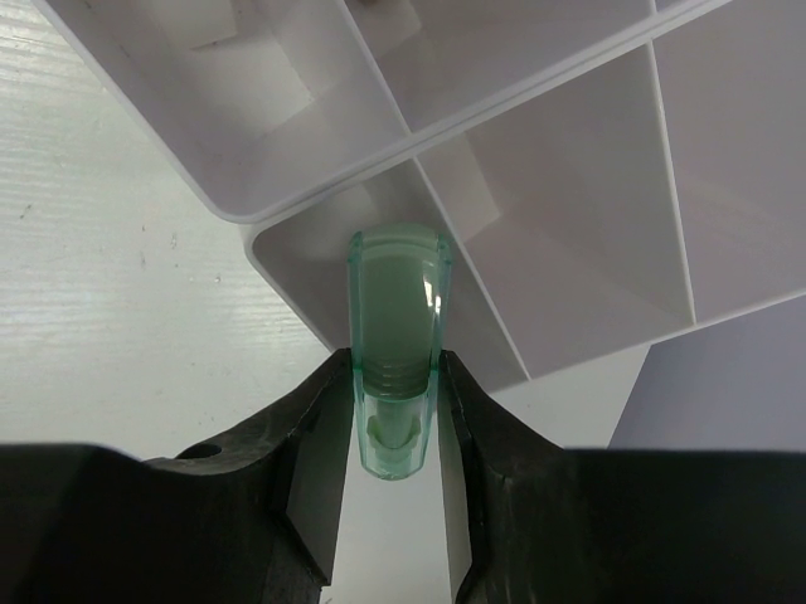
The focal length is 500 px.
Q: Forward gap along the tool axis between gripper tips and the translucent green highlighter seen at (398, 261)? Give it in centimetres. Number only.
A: 0.9
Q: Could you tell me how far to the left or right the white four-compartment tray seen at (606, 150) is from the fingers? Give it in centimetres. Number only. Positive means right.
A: 5.8
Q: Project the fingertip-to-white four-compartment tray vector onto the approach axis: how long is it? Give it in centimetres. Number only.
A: 3.7
